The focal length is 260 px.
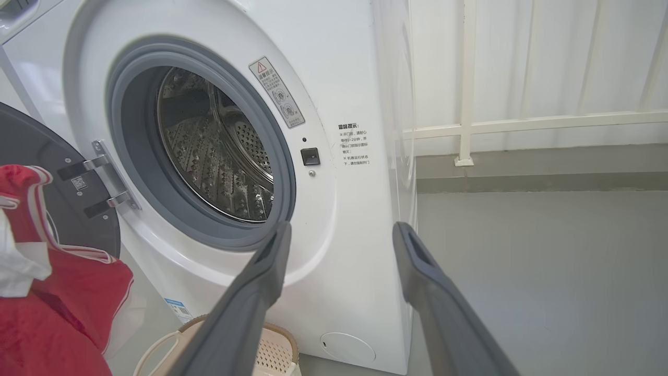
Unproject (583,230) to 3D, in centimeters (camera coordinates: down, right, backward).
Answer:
(12.2, 70.8, -69.5)

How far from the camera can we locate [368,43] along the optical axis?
0.716 feet

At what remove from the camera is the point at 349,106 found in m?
0.251

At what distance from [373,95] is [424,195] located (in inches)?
34.04

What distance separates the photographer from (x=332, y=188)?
1.056 ft

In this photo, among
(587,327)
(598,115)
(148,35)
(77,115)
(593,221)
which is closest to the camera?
(148,35)

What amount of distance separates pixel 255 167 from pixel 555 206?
0.959m

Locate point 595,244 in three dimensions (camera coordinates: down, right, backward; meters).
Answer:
(0.151, 0.692, -0.643)

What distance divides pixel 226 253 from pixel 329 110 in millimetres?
351

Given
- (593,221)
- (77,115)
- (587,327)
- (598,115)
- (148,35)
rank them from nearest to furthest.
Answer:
(148,35) < (77,115) < (587,327) < (593,221) < (598,115)

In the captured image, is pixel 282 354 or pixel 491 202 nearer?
pixel 282 354

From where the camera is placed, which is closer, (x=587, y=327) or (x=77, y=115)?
(x=77, y=115)

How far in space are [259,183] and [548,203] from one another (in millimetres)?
939

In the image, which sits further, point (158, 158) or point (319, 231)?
point (158, 158)

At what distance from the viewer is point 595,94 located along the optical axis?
32.09 inches

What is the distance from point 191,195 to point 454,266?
67.6 centimetres

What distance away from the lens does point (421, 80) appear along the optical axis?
0.948 m

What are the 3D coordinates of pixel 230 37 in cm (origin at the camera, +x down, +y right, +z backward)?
(-16.4, -11.4, -27.2)

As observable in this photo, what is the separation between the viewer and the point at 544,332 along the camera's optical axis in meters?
0.488

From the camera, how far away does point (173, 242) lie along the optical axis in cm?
50.1

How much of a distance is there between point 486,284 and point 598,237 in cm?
36.1

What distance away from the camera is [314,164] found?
316mm

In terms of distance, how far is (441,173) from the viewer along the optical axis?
1015 mm
